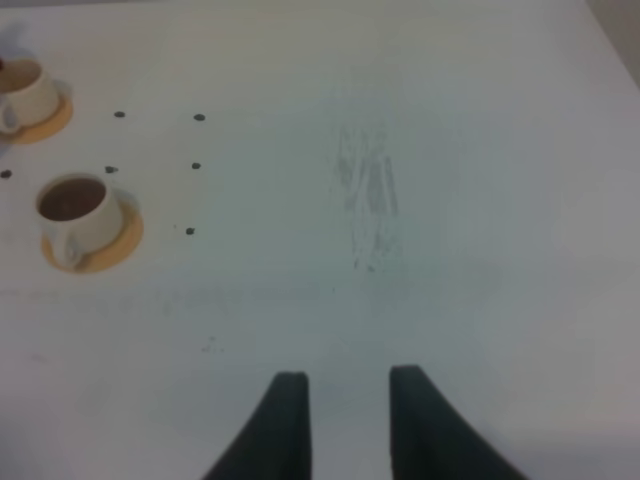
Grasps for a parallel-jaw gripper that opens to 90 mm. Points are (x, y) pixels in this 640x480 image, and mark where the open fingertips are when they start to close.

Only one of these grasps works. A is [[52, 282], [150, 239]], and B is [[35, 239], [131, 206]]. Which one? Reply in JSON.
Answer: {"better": "B", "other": "slips"}

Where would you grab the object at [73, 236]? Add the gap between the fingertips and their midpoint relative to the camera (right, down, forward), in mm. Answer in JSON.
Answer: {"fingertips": [[32, 246], [135, 204]], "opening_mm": 78, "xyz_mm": [-172, -14, 449]}

